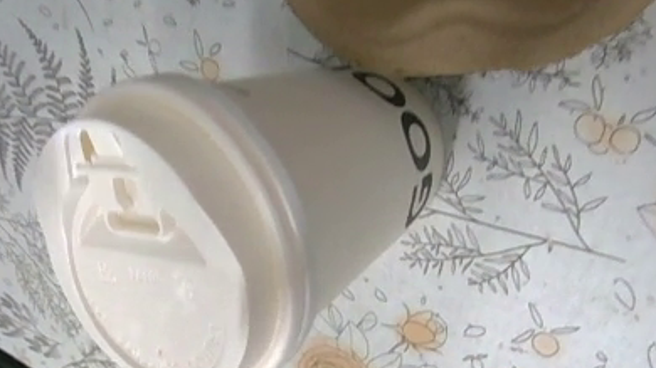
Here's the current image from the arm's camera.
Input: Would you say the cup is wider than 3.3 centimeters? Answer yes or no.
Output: yes
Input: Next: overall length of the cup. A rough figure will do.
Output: 11 centimeters
